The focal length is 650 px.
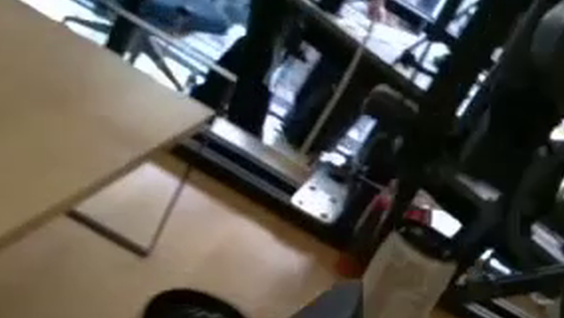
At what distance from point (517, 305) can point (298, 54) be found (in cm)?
67.0

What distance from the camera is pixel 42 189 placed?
0.34 m

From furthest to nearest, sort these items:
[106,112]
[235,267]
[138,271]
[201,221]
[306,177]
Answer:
[306,177] → [201,221] → [235,267] → [138,271] → [106,112]

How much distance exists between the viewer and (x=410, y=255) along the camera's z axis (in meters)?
0.45

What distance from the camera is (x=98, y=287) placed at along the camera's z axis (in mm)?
521

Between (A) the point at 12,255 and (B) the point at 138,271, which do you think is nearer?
(A) the point at 12,255

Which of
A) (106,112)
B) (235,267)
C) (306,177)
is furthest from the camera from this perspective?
(306,177)

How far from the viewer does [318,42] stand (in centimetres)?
117.9

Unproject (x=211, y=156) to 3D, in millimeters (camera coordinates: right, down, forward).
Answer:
(-77, -3, 769)

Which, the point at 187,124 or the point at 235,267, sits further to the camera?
the point at 235,267

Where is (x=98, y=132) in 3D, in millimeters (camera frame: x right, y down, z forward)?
(-107, -15, 413)

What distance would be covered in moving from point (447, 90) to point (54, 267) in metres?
0.42

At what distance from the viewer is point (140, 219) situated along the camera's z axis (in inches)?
24.61

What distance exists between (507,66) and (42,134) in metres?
0.29

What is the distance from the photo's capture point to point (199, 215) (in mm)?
679

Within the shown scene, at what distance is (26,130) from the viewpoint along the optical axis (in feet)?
1.24

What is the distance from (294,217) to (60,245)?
11.10 inches

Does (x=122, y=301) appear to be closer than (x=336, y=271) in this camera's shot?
Yes

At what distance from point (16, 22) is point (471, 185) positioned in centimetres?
34.5

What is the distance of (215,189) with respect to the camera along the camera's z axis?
0.74m

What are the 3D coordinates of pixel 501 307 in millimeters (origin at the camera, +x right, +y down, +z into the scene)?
(275, 186, 768)

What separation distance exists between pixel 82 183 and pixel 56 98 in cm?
8.9

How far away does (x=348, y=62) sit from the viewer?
44.37 inches
